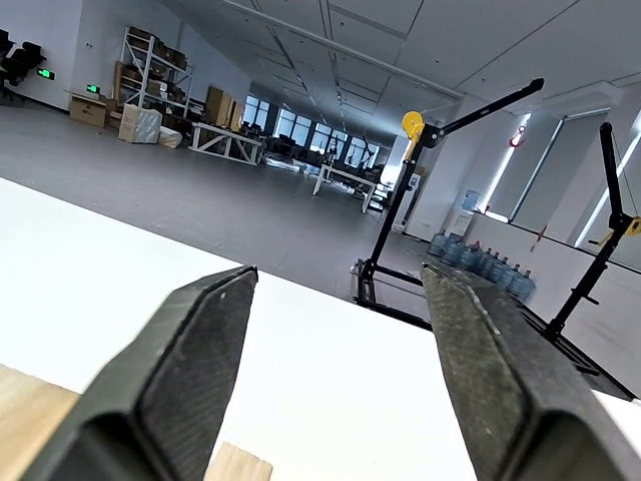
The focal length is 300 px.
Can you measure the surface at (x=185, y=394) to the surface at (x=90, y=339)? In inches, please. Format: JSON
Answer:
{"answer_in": 10.2}
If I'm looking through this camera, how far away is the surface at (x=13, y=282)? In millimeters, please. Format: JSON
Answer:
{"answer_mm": 280}
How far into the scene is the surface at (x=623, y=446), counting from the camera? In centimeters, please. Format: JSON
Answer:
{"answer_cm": 4.2}
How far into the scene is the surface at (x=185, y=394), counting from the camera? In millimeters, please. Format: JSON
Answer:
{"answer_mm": 61}
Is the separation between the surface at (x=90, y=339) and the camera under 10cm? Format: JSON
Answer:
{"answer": false}
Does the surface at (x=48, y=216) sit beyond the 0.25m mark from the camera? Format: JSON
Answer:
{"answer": true}
